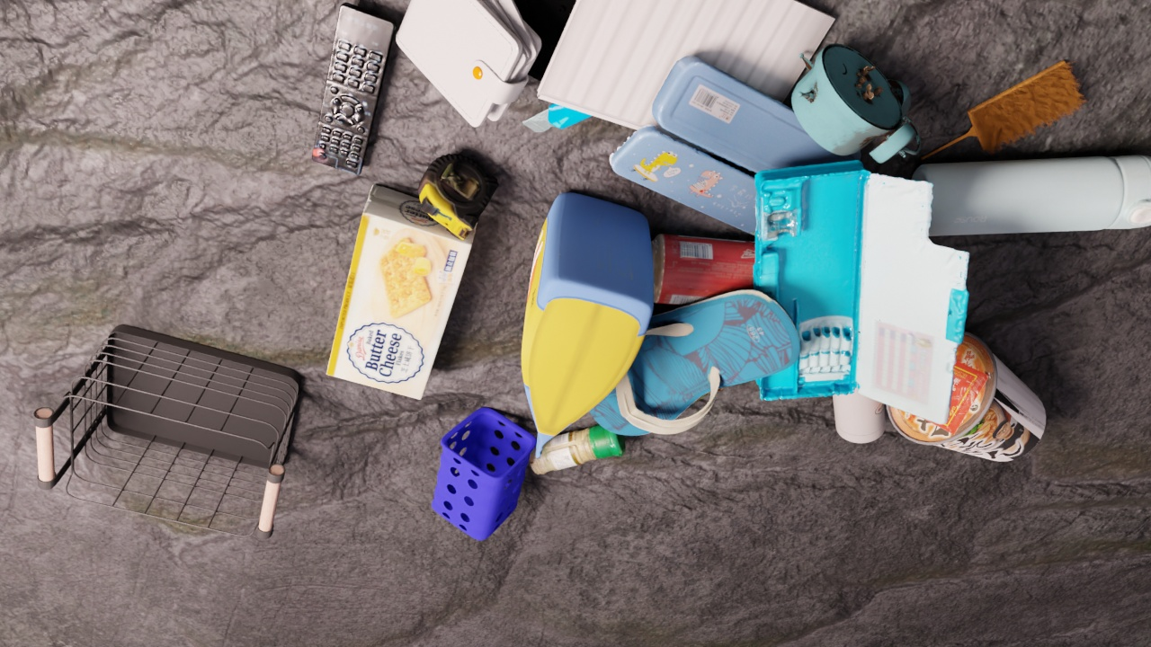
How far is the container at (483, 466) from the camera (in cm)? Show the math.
Opposite edges: (497, 411), (461, 531)
Real size ≈ 14.4 cm
Apparent size = √((497 - 461)² + (531 - 411)²) = 125 px
Focal length ≈ 830 px
Depth = focal length · real size / apparent size = 830 · 14.4 / 125 = 95.6 cm
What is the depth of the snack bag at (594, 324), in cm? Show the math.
Opposite edges: (581, 193), (537, 457)
Real size ≈ 25.4 cm
Apparent size = √((581 - 537)² + (457 - 193)²) = 268 px
Depth = focal length · real size / apparent size = 830 · 25.4 / 268 = 78.7 cm
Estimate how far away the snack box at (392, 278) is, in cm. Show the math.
Opposite edges: (418, 198), (368, 386)
Real size ≈ 19.5 cm
Apparent size = √((418 - 368)² + (386 - 198)²) = 195 px
Depth = focal length · real size / apparent size = 830 · 19.5 / 195 = 83.0 cm
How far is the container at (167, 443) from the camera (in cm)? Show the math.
Opposite edges: (34, 411), (285, 472)
Real size ≈ 28.1 cm
Apparent size = √((285 - 34)² + (472 - 411)²) = 258 px
Depth = focal length · real size / apparent size = 830 · 28.1 / 258 = 90.4 cm
